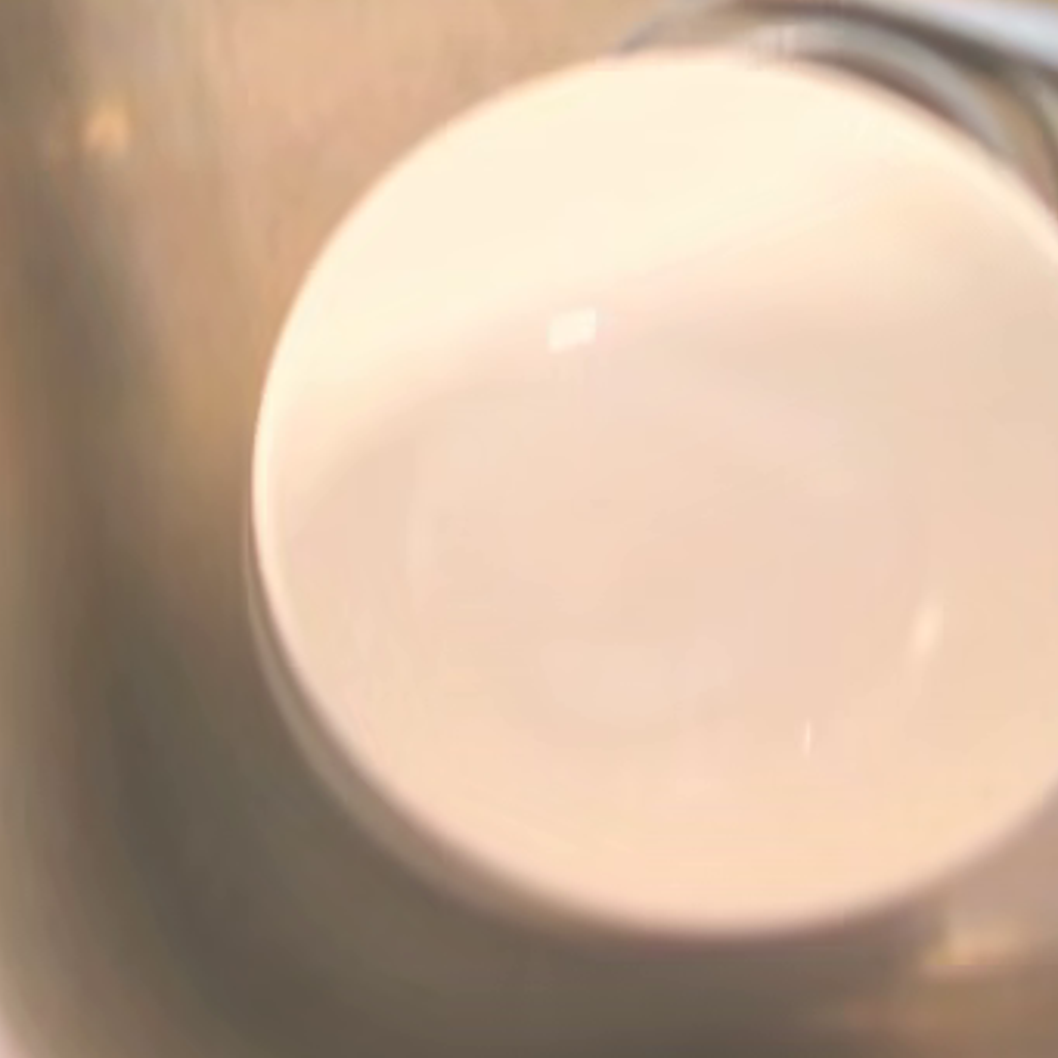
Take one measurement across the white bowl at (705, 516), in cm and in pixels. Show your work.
True span ≈ 13.8 cm
Opposite edges: (705, 57), (705, 932)
Span in pixels = 932 - 57 = 875 px
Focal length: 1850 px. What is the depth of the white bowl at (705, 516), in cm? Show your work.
Depth = focal length * true span / span in pixels = 1850 * 13.8 / 875 = 29.2 cm
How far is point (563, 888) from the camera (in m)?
0.296
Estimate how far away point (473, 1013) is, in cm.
38.9
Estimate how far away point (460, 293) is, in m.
0.304
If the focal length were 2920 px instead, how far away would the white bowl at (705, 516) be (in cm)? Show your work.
Depth = focal length * true span / span in pixels = 2920 * 13.8 / 875 = 46.1 cm
